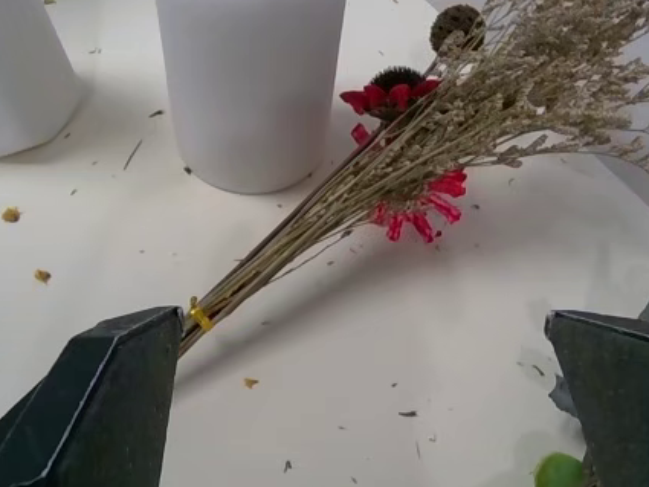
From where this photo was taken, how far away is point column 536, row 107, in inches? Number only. 9.5
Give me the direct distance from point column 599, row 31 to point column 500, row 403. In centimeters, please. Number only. 15.6
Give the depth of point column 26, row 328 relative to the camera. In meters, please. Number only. 0.239
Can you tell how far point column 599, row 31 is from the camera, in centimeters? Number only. 24.3
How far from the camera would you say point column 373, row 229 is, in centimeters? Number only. 29.6
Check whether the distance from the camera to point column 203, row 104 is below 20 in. yes
